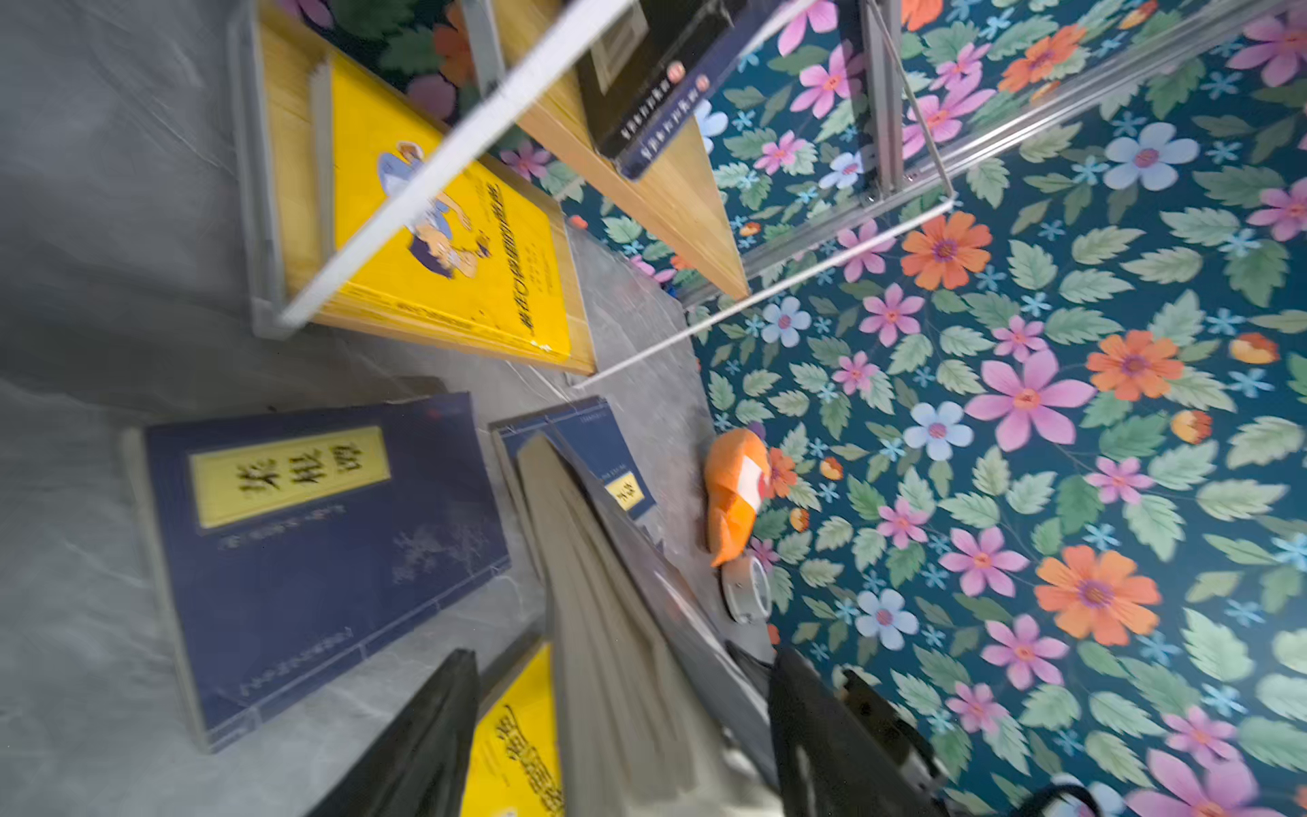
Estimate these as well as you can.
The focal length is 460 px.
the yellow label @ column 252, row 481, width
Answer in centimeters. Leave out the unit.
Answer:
3
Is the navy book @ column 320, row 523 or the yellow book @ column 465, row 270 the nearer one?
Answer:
navy book
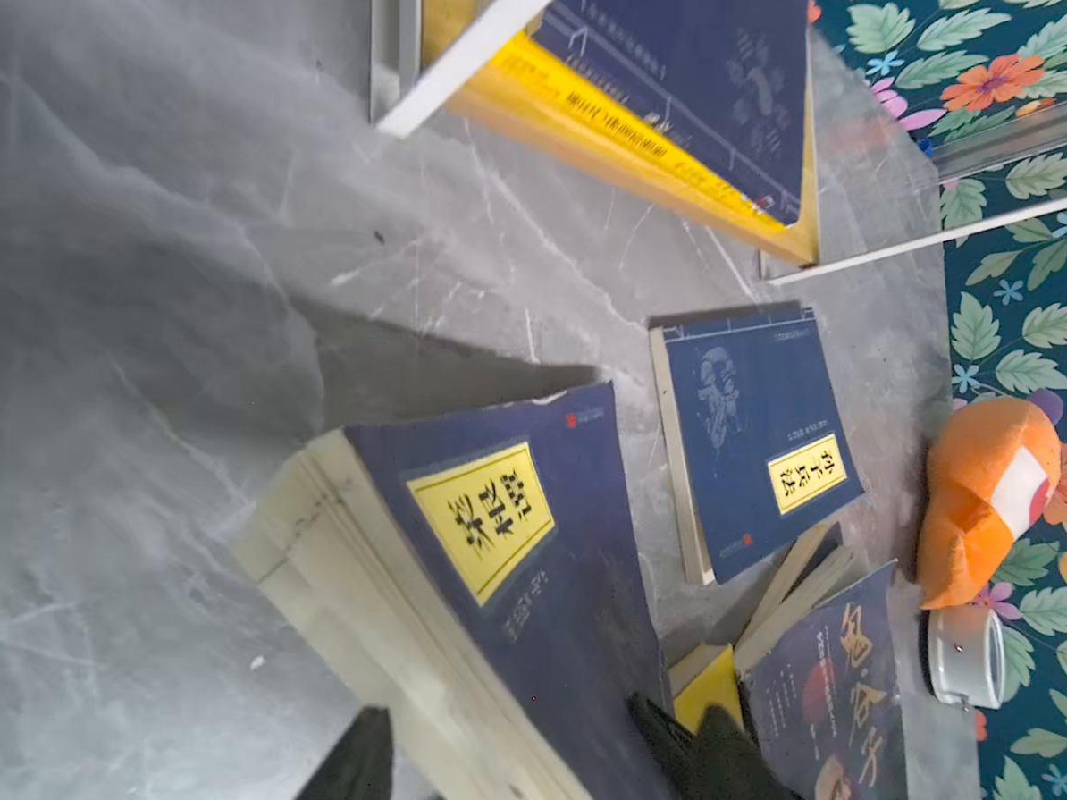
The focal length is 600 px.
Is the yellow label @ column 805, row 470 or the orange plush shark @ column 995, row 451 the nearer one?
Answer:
yellow label
